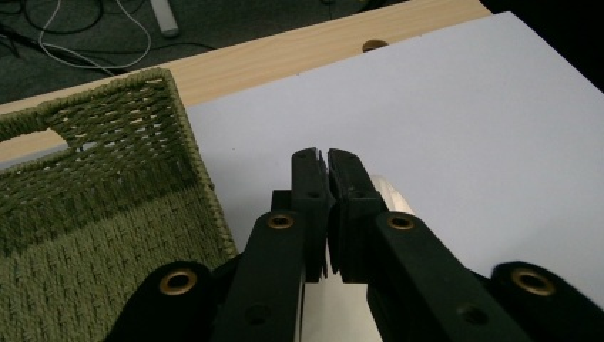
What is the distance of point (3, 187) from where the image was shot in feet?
0.817

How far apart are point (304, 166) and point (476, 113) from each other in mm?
382

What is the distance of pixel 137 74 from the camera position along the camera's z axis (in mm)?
226

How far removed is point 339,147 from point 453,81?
0.655 ft

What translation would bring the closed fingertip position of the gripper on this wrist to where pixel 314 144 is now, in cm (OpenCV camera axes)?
(0.4, -3.8, 24.4)

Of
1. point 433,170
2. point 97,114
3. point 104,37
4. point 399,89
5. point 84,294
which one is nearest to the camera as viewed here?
point 97,114

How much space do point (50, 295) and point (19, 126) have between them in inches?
5.70

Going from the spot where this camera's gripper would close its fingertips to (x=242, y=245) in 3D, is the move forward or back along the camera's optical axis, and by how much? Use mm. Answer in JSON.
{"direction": "forward", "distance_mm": 186}

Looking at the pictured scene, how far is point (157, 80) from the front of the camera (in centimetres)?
23.5

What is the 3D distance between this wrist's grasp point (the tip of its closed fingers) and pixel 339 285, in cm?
20.6

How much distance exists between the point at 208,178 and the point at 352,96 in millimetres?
253

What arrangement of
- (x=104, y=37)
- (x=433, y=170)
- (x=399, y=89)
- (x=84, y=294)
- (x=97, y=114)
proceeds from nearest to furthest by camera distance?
(x=97, y=114) < (x=84, y=294) < (x=433, y=170) < (x=399, y=89) < (x=104, y=37)

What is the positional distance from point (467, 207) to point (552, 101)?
22.9cm

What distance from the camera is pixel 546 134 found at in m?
0.397

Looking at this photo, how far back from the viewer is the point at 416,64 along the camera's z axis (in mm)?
429

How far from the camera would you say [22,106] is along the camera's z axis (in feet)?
1.174

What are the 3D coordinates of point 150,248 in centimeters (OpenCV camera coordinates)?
(-13.9, 7.1, 28.3)

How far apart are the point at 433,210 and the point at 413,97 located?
155mm

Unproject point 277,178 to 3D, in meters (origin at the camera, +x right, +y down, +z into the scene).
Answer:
(-0.027, 0.008, 0.333)

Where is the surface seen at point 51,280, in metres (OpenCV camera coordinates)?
(-0.215, 0.093, 0.263)

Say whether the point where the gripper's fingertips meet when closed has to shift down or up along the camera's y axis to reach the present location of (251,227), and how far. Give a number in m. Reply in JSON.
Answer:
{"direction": "down", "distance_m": 0.048}

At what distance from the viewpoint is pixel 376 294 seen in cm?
7.7

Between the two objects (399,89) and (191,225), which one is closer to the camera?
(191,225)

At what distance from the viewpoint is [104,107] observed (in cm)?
23.2

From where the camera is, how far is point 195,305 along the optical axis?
0.180 feet

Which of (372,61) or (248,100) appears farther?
(372,61)
